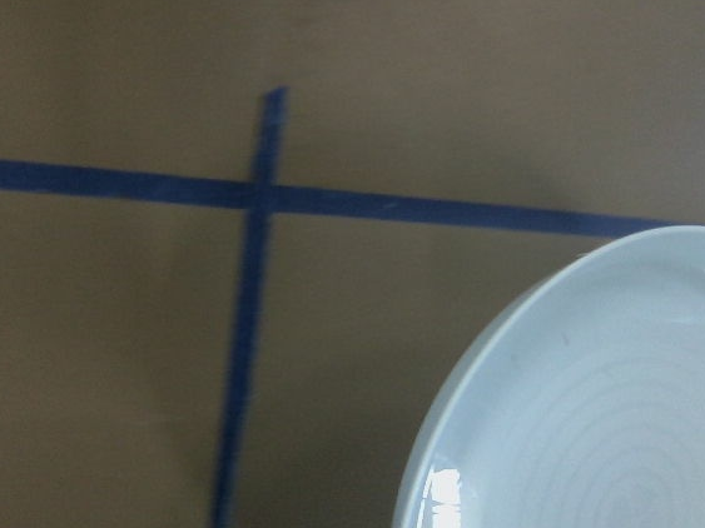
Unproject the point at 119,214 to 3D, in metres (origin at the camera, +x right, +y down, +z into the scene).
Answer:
(-0.080, -0.017, 0.201)

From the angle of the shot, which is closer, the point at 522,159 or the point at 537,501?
the point at 537,501

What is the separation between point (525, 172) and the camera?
0.245 meters

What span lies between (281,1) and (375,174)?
0.071 meters

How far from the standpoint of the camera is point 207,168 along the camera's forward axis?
209 millimetres

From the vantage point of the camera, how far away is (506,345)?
0.553 feet

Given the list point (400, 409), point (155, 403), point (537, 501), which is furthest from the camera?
point (400, 409)

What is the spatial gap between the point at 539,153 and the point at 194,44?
144mm

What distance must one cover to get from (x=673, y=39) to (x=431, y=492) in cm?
22.9

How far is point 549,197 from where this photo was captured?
0.249m

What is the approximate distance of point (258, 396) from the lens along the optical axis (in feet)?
0.713

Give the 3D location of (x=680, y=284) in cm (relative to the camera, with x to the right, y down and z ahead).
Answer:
(10.5, 0.7, 18.6)

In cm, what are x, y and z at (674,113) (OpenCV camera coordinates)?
(14.6, -6.9, 26.6)

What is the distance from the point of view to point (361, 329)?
228mm

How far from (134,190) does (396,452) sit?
0.464ft

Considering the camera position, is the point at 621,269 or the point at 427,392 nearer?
the point at 621,269

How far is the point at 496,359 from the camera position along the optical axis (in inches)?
6.60

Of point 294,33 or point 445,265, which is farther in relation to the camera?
point 445,265

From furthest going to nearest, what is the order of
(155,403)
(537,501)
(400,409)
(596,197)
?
(596,197) > (400,409) > (155,403) > (537,501)

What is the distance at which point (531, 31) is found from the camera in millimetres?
243

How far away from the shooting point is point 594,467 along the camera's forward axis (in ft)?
0.596

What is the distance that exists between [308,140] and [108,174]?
72 mm

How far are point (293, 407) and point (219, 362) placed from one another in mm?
33
